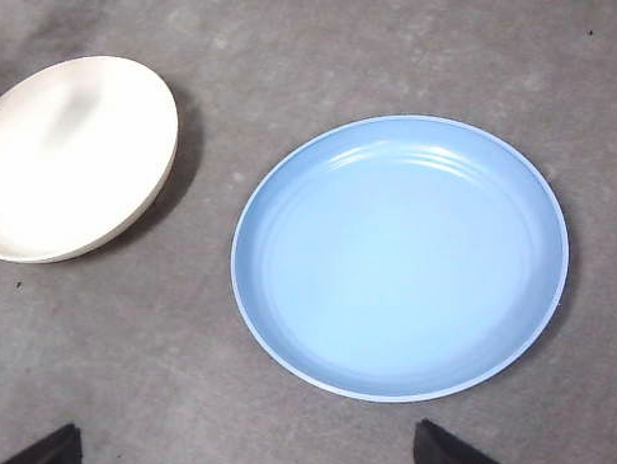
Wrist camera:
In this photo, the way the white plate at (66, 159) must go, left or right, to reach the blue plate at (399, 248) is right.
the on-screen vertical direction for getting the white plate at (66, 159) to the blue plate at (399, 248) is down
